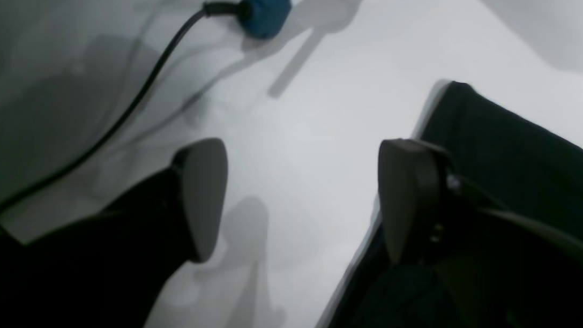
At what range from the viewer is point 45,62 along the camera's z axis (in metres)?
0.27

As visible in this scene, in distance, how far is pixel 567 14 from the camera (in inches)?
10.85

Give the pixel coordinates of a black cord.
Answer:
(223, 9)

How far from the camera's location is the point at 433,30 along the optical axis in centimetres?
27.8

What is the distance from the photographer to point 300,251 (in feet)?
0.75

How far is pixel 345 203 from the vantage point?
23.7 cm

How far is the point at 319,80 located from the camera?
26.7 cm

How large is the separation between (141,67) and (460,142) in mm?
295

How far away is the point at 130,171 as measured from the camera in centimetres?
25.0

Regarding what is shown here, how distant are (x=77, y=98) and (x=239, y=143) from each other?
0.15 m

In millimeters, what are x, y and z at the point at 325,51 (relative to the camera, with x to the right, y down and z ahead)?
(33, -108, 276)

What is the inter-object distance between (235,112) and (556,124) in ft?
0.95

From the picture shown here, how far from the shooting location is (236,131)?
0.843ft

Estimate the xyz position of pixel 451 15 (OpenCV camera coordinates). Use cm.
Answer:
(16.1, -14.9, 28.1)

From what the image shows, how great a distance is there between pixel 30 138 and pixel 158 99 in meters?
0.11
